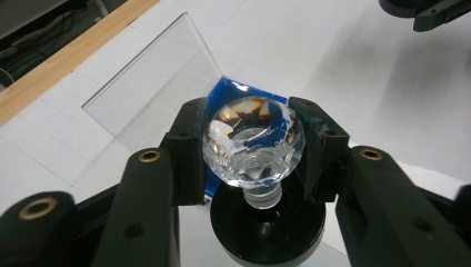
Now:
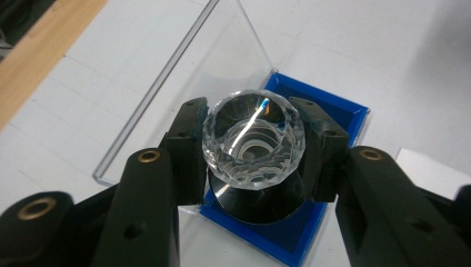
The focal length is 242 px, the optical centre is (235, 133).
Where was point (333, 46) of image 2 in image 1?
[270, 65]
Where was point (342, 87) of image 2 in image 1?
[274, 90]
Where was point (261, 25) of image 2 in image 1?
[220, 53]
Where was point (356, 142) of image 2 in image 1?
hidden
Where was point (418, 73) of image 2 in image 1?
[327, 82]
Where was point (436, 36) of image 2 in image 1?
[339, 60]
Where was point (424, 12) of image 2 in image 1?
[332, 47]
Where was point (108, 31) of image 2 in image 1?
[108, 56]
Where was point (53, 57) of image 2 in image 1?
[62, 75]
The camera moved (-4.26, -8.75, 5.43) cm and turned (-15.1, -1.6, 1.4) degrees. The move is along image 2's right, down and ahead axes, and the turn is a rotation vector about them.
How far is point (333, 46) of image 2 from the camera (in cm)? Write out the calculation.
Same point in image 1: (270, 65)
Lens distortion: small
Corrected for the turn = (270, 65) rotated by (15.1, 1.6, -1.4) degrees = (279, -13)
Parallax in y = -13 - 46 = -59 px
Pixels from centre = -13 - 133 = -146 px
Depth = (focal length * move down - pixels from centre * move ahead) / parallax = (242 * (-8.75) - (-146) * 5.43) / (-59) = (-2117.5 - (-792.78)) / (-59) = -1324.72 / (-59) = 22.5 cm
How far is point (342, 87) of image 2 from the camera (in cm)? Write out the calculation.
Same point in image 1: (274, 90)
Lens distortion: small
Corrected for the turn = (274, 90) rotated by (15.1, 1.6, -1.4) degrees = (283, 18)
Parallax in y = 18 - 87 = -69 px
Pixels from centre = 18 - 133 = -115 px
Depth = (focal length * move down - pixels from centre * move ahead) / parallax = (242 * (-8.75) - (-115) * 5.43) / (-69) = (-2117.5 - (-624.45)) / (-69) = -1493.05 / (-69) = 21.6 cm
